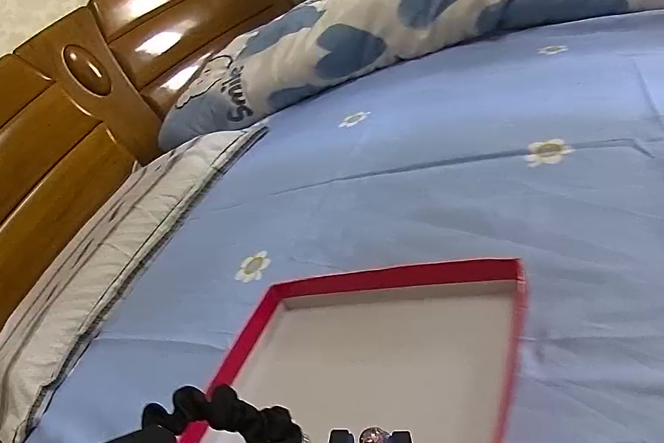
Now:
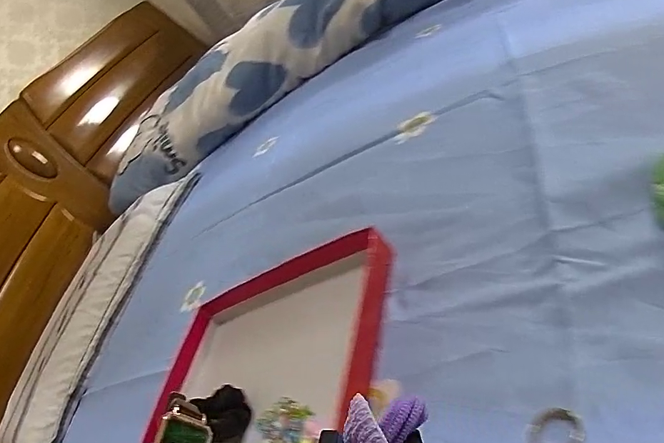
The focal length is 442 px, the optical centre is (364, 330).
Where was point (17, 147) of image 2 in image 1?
[73, 55]
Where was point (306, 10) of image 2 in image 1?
out of view
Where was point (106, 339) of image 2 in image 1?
[132, 283]
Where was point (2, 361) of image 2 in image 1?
[8, 276]
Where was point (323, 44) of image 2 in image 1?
[432, 30]
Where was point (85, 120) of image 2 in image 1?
[149, 43]
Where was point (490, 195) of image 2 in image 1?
[642, 263]
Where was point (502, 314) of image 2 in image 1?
[655, 404]
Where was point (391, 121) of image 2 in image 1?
[517, 137]
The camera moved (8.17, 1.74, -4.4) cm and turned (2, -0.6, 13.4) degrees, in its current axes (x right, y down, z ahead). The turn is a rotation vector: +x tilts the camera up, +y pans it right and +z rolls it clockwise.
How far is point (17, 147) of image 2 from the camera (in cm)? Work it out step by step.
Same point in image 1: (73, 55)
Lens distortion: too large to triangulate
Depth ≈ 86.8 cm
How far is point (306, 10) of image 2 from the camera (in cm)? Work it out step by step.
Same point in image 1: out of view, so can't triangulate
Depth ≈ 68.9 cm
